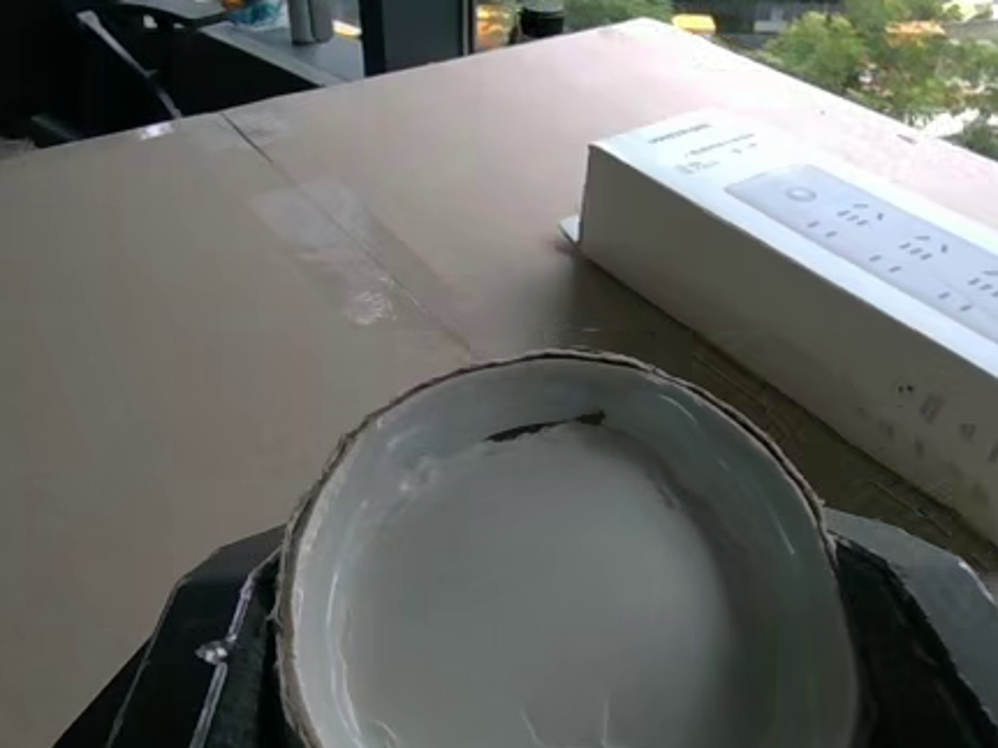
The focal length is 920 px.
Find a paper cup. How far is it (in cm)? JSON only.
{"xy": [570, 691], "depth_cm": 7.9}
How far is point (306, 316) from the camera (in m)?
0.427
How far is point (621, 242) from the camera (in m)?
0.433
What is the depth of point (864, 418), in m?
0.342
